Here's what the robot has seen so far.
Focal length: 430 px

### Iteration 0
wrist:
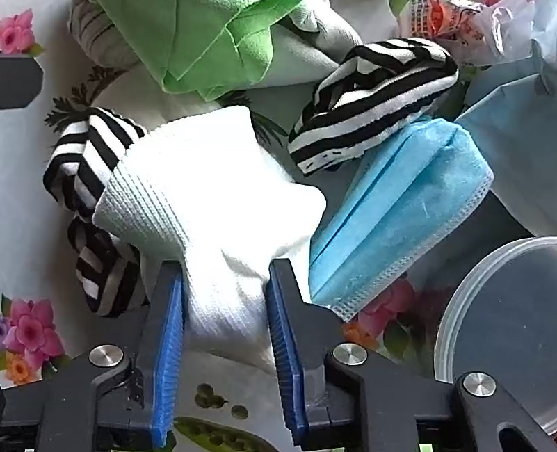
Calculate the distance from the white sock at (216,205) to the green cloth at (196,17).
around 2.6 inches
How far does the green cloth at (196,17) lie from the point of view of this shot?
around 5.1 inches
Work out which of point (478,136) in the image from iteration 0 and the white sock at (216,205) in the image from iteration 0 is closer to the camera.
the white sock at (216,205) in the image from iteration 0

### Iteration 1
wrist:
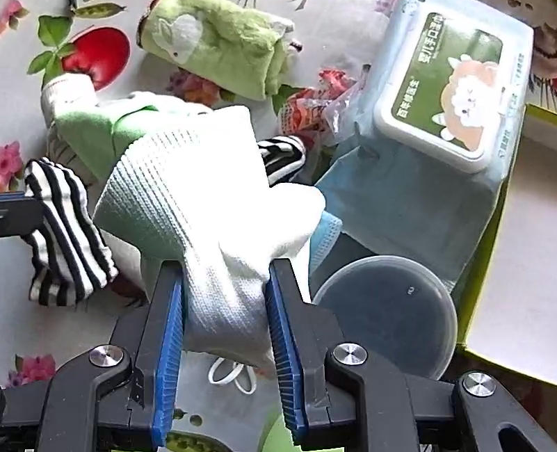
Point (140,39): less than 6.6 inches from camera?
no
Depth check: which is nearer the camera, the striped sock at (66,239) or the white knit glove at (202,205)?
the white knit glove
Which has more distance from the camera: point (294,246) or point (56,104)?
point (56,104)

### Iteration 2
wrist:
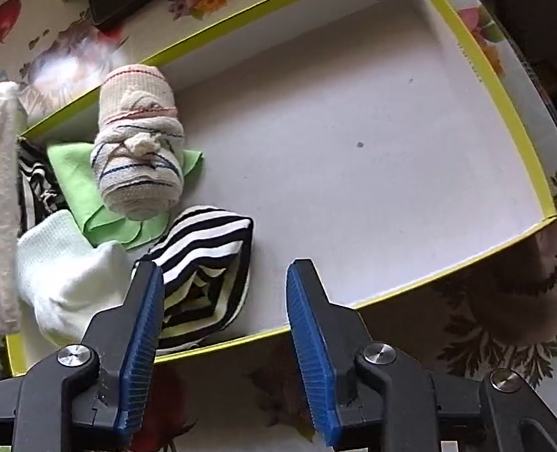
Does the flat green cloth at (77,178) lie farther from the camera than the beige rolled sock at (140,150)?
yes
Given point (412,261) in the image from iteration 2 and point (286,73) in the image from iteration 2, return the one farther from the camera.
point (286,73) in the image from iteration 2
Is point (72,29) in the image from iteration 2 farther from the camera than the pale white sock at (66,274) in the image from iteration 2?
yes

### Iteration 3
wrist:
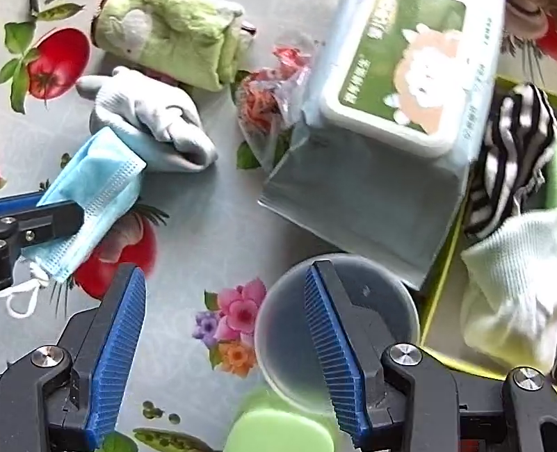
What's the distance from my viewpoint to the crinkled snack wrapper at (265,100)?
around 9.0 inches
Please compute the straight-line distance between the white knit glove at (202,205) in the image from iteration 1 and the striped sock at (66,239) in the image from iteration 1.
around 4.9 inches
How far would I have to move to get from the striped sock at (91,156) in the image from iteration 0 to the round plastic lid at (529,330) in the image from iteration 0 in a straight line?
around 6.4 inches
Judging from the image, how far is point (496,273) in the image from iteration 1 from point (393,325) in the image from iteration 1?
around 3.9 inches
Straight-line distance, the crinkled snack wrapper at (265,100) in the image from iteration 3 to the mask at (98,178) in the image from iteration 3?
around 4.0 inches
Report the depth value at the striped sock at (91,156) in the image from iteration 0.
around 5.6 inches
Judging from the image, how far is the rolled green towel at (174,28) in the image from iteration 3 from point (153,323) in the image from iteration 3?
around 7.4 inches
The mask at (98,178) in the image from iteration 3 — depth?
around 8.4 inches
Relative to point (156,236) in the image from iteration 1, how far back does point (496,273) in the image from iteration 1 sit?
around 4.9 inches
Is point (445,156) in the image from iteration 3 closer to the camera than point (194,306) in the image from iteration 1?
no
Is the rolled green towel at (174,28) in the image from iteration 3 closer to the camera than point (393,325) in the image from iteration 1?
no
